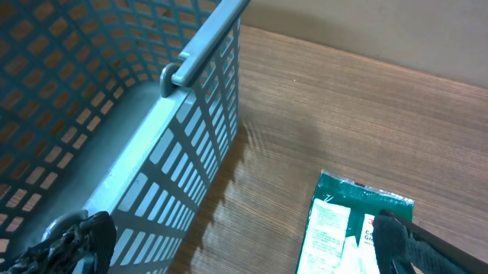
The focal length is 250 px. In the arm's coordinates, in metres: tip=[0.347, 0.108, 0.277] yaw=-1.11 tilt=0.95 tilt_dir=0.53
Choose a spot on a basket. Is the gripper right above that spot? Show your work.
Basket: at (119, 73)
Spot straight below the gripper: (263, 258)
Offset right in the image ≈ -0.245 m
Offset up in the image ≈ 0.293 m
Image right, in the arm's axes = (cos(yaw), sin(yaw)) = (cos(-1.11), sin(-1.11)) = (0.445, -0.896)
Image up, in the arm's axes = (-sin(yaw), cos(yaw)) = (0.896, 0.445)
Move = offset right · image right + offset up · image up = -0.245 · (0.445, -0.896) + 0.293 · (0.896, 0.445) = (0.154, 0.350) m
Target = tip + move = (0.347, 0.108) + (0.154, 0.350) = (0.501, 0.458) m
Length of the move = √(0.154² + 0.350²) = 0.382 m
Lined up (within 0.02 m)? 0.382 ≥ 0.02, so no
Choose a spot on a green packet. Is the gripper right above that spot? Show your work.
Green packet: at (348, 202)
Spot straight below the gripper: (263, 258)
Offset right in the image ≈ 0.125 m
Offset up in the image ≈ 0.073 m
Image right, in the arm's axes = (cos(yaw), sin(yaw)) = (cos(-1.11), sin(-1.11)) = (0.445, -0.896)
Image up, in the arm's axes = (-sin(yaw), cos(yaw)) = (0.896, 0.445)
Move = offset right · image right + offset up · image up = 0.125 · (0.445, -0.896) + 0.073 · (0.896, 0.445) = (0.121, -0.080) m
Target = tip + move = (0.347, 0.108) + (0.121, -0.080) = (0.468, 0.028) m
Length of the move = √(0.121² + (-0.080)²) = 0.145 m
Lined up (within 0.02 m)? 0.145 ≥ 0.02, so no
